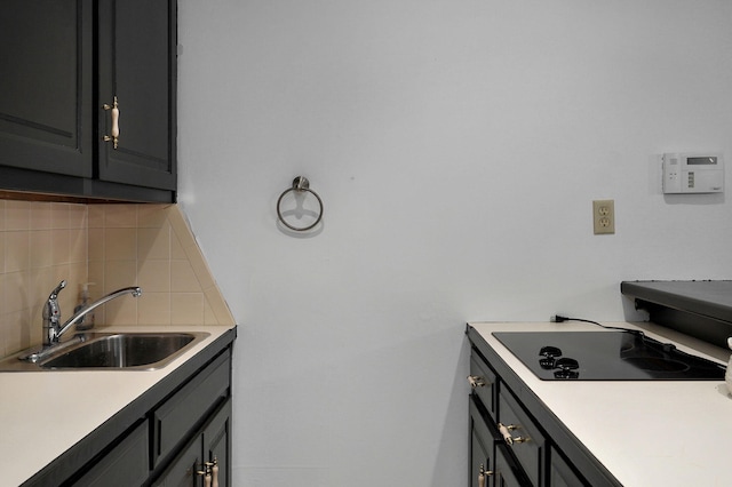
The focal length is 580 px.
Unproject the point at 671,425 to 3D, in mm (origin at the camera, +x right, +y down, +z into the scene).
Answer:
(552, 329, 1048)

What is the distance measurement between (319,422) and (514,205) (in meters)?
1.06

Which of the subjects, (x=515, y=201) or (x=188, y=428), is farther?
(x=515, y=201)

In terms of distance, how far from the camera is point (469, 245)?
211 cm

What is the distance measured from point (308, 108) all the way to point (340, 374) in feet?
3.20

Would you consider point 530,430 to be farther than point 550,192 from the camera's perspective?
No

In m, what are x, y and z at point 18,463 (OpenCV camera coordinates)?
(-0.53, 0.33, 0.88)

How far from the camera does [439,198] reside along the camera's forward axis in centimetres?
211

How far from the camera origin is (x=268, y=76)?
82.6 inches

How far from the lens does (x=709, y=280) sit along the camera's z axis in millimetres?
2070

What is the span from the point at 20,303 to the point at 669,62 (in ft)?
7.46

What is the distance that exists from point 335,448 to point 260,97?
1306 mm

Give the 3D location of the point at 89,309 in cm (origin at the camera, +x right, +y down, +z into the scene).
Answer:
(-84, 20, 177)

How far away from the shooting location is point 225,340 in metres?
1.97

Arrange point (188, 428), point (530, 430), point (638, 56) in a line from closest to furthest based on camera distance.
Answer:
point (530, 430), point (188, 428), point (638, 56)

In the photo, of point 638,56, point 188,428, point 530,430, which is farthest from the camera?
point 638,56

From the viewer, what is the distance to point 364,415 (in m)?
2.12

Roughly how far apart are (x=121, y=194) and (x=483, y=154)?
1.22m

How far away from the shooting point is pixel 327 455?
2121 mm

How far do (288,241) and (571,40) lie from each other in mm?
1245

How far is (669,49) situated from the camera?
6.78ft

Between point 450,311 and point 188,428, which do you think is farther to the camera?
point 450,311

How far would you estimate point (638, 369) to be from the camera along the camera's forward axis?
57.1 inches
